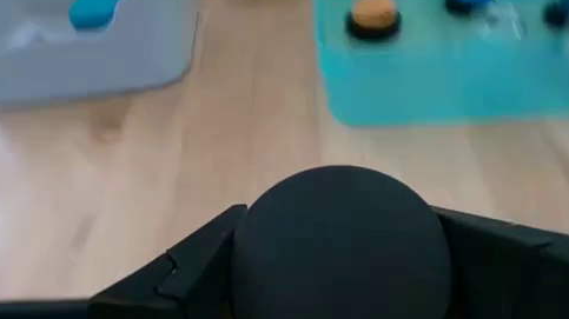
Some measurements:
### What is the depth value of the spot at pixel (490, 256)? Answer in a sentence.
The spot at pixel (490, 256) sits about 6.6 cm away.

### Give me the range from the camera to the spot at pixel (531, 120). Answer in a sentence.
I'd say 24.3 cm.

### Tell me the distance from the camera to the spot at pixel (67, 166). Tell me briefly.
Somewhere near 26.6 cm.

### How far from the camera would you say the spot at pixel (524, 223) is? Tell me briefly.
Looks like 20.3 cm.

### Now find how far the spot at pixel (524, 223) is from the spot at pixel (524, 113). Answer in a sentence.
That's roughly 8.2 cm.

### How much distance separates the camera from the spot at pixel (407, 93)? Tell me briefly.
Approximately 23.2 cm.

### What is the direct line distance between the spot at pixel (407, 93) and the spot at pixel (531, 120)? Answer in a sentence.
My estimate is 8.8 cm.

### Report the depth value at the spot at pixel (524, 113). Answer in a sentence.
The depth is 24.5 cm.

